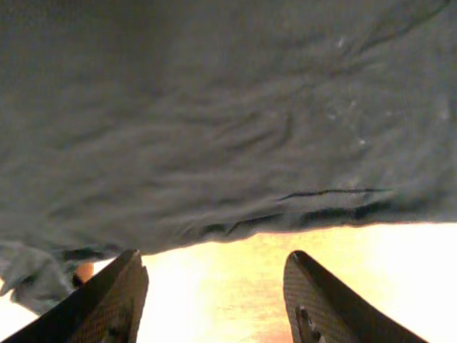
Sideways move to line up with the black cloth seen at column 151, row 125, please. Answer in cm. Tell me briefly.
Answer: 5.0 centimetres to the left.
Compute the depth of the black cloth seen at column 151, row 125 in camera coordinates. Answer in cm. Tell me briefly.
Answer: 24.6 centimetres.
